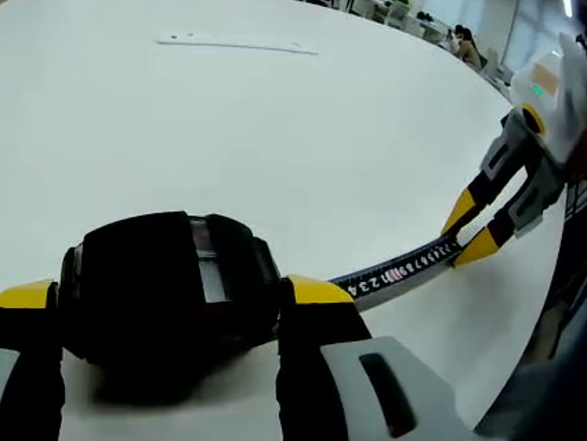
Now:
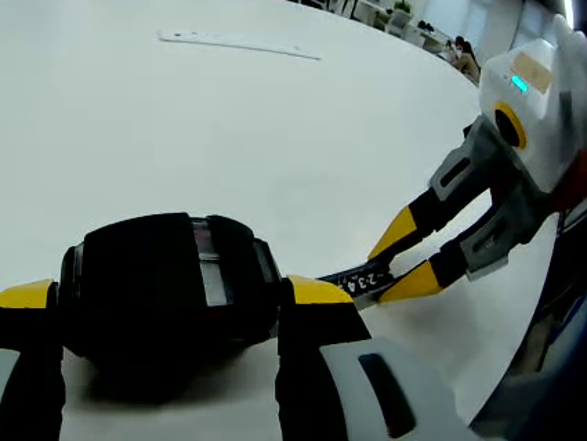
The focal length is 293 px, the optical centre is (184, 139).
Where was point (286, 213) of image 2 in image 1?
[290, 210]
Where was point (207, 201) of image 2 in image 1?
[214, 201]
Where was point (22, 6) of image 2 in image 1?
[20, 15]
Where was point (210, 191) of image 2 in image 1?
[212, 191]
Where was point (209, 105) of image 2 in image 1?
[209, 105]
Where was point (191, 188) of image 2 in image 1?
[193, 189]
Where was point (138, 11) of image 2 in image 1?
[136, 15]
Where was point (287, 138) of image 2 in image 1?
[289, 135]
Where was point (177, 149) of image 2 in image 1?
[178, 151]
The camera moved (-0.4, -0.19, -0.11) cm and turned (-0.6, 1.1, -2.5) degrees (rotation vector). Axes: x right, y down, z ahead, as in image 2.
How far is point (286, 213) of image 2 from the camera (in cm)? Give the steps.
Match in image 1: (290, 210)
Lens distortion: too large to triangulate
Depth ~ 20.0 cm
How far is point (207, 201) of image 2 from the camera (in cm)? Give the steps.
Match in image 1: (214, 201)
Lens distortion: small
Corrected for the turn = (214, 201) rotated by (0.6, -1.1, 2.5) degrees = (206, 199)
Parallax in y = 199 - 201 = -2 px, too small to triangulate
Depth ~ 20.2 cm
